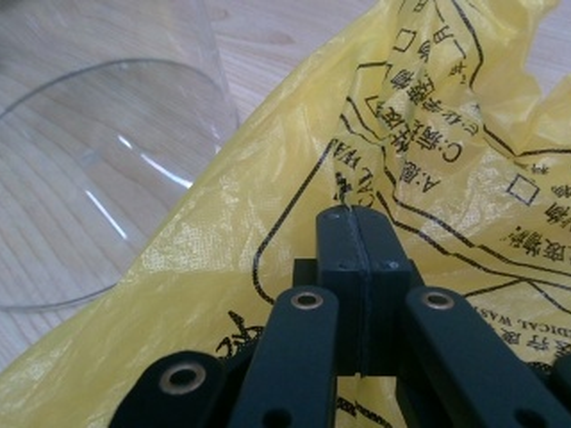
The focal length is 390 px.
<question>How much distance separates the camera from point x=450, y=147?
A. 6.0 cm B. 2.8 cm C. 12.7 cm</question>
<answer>C.</answer>
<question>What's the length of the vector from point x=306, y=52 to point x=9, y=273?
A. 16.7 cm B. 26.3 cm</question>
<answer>A.</answer>
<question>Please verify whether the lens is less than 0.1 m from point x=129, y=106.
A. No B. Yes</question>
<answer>A.</answer>
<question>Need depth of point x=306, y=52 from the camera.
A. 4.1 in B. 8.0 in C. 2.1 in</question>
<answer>B.</answer>
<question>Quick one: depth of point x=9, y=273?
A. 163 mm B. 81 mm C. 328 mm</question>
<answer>A.</answer>
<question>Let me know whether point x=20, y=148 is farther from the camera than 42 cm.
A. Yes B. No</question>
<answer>B.</answer>
